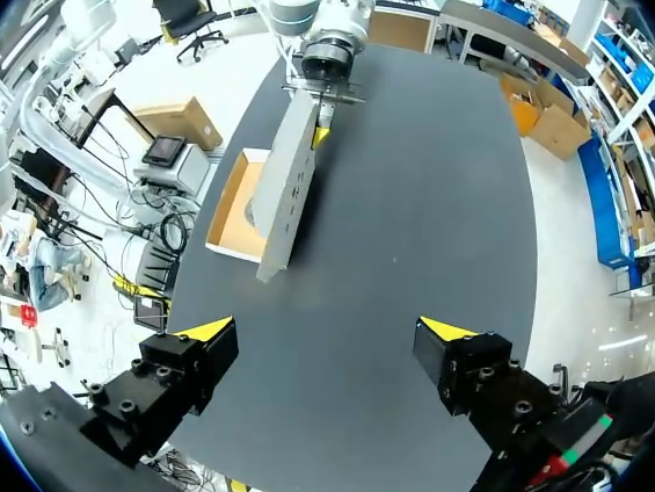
the spot at pixel x=474, y=218 z distance from camera:
399 mm
the spot at pixel x=249, y=186 camera distance:
448 mm
the spot at pixel x=514, y=207 range from camera:
398 mm
lens-to-spot at pixel x=485, y=149 distance:
439 mm
distance camera to the spot at pixel x=206, y=145:
1301 mm
camera-to-spot at pixel x=313, y=216 distance:
422 mm
distance camera to the spot at pixel x=378, y=276:
387 mm
